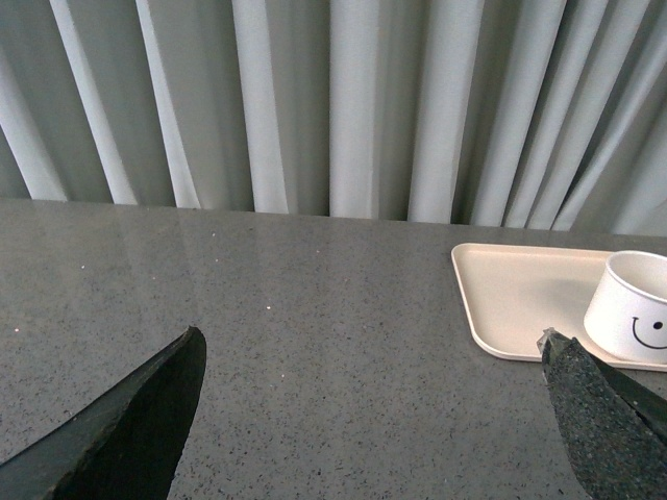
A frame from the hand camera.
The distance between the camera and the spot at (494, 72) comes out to 574 millimeters.
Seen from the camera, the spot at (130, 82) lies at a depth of 625 millimeters.
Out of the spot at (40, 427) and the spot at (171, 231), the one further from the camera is the spot at (171, 231).
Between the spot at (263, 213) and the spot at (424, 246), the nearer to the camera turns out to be the spot at (424, 246).
